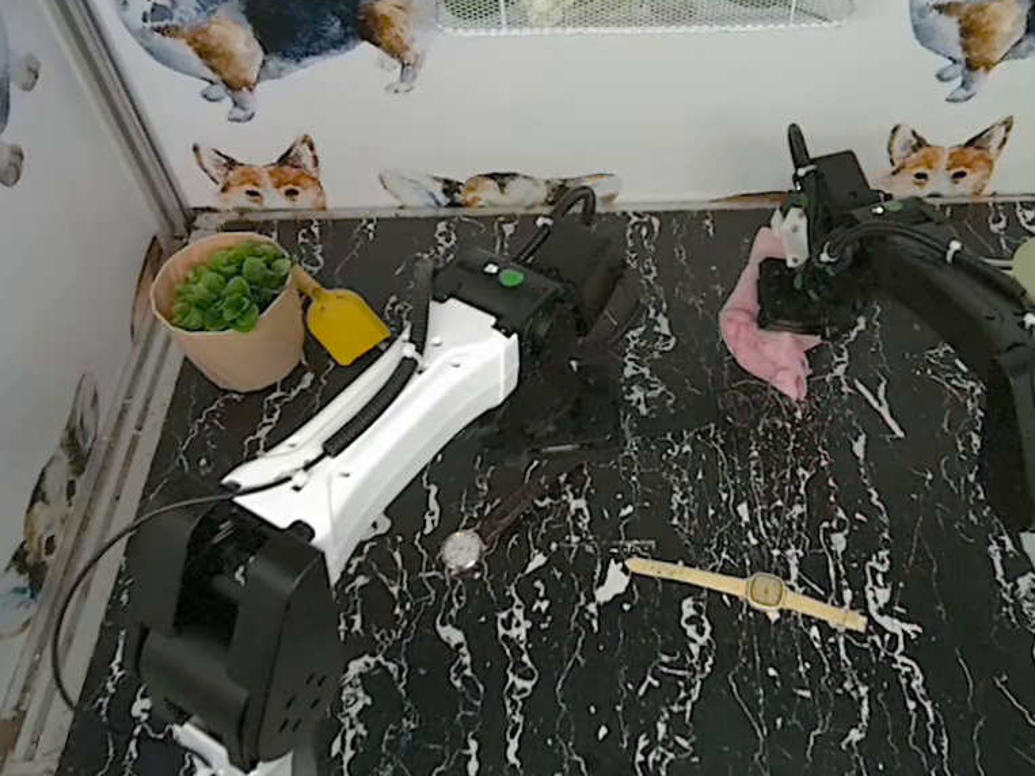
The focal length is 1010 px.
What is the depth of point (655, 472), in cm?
101.0
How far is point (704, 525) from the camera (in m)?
0.968
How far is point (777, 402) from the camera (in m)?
1.060
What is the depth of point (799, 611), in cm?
91.3
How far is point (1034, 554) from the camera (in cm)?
68.0
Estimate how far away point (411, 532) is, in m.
0.965
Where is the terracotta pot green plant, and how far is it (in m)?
(233, 304), 0.966 m
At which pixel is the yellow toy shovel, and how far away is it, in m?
(347, 330), 1.118 m
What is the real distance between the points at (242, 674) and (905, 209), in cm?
61.4
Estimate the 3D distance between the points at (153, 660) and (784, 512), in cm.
61.9
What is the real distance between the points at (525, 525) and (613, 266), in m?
0.354
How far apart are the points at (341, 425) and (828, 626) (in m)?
0.557
